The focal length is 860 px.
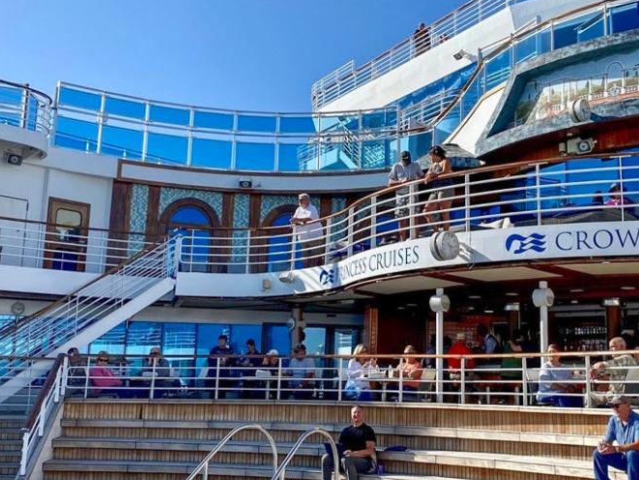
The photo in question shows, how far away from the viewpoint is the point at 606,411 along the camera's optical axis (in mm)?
9711

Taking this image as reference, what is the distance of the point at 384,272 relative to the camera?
13791 millimetres

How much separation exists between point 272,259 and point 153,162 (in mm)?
3746

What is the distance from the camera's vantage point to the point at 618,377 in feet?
35.7

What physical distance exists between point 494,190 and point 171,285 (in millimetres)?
6864

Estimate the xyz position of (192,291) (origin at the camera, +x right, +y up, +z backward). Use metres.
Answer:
(-2.52, -1.03, -17.66)

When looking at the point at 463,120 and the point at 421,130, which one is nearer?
the point at 463,120

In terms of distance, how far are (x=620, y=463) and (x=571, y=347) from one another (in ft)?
23.3

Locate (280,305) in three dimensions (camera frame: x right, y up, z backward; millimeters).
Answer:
(-825, -1412, -19040)

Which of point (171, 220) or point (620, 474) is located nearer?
point (620, 474)

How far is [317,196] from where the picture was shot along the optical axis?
2126 centimetres

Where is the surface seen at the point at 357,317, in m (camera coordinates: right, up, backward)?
(0.87, -1.77, -19.87)

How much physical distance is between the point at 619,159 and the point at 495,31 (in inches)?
306

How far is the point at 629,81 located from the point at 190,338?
1077 cm

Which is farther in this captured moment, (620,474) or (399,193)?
(399,193)

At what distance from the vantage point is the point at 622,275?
42.8 ft

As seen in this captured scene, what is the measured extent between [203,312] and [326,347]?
2896 millimetres

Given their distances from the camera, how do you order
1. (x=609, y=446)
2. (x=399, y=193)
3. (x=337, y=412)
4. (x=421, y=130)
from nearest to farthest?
(x=609, y=446) < (x=337, y=412) < (x=399, y=193) < (x=421, y=130)

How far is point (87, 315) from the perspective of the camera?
16098mm

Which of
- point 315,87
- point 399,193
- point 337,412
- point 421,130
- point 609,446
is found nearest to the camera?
point 609,446

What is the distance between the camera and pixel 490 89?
16.0 m

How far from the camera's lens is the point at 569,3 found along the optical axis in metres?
19.3

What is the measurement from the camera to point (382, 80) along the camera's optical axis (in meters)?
24.4
